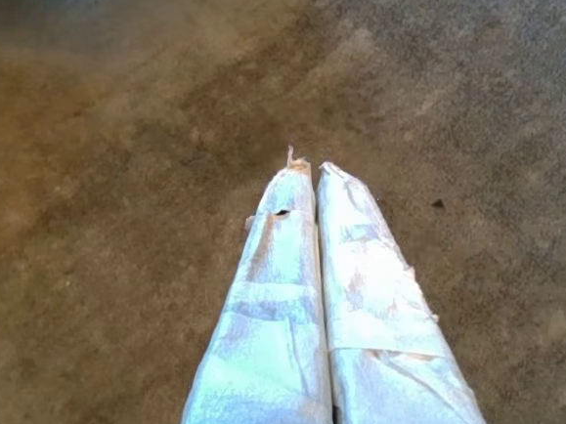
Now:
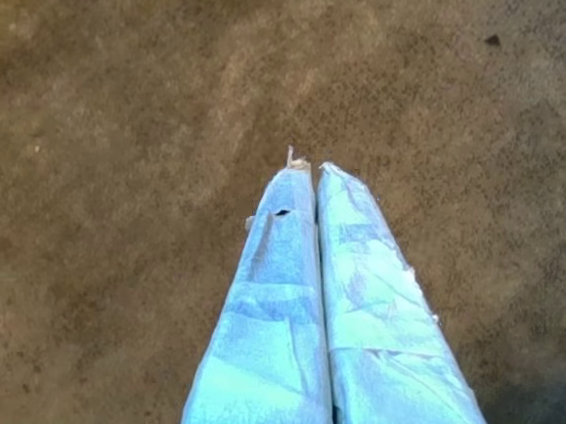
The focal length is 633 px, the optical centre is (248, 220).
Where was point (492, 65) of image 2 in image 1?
[439, 223]
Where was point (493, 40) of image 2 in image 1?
[438, 204]
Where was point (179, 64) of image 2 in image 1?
[189, 219]
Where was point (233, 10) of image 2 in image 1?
[233, 179]
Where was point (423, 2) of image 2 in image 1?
[382, 176]
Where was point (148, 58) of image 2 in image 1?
[164, 213]
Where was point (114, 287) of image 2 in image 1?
[123, 404]
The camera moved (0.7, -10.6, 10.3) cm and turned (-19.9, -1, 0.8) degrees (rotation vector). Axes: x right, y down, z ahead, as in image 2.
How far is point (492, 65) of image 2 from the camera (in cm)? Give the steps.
Same point in image 1: (439, 223)
Lens distortion: small
With the camera's turn undone = (439, 223) rotated by (19.9, 1, -0.8) degrees = (462, -9)
Shift in y = -9 - 65 = -74 px
Pixels from centre = -9 - 220 = -229 px
Depth = (focal length * move down - pixels from centre * move ahead) / shift = (633 * (-10.6) - (-229) * 10.3) / (-74) = (-6709.8 - (-2358.7)) / (-74) = -4351.1 / (-74) = 58.8 cm
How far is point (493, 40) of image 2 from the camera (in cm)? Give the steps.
Same point in image 1: (438, 204)
Lens distortion: small
With the camera's turn undone = (438, 204) rotated by (19.9, 1, -0.8) degrees = (463, -31)
Shift in y = -31 - 40 = -71 px
Pixels from centre = -31 - 220 = -251 px
Depth = (focal length * move down - pixels from centre * move ahead) / shift = (633 * (-10.6) - (-251) * 10.3) / (-71) = (-6709.8 - (-2585.3)) / (-71) = -4124.5 / (-71) = 58.1 cm
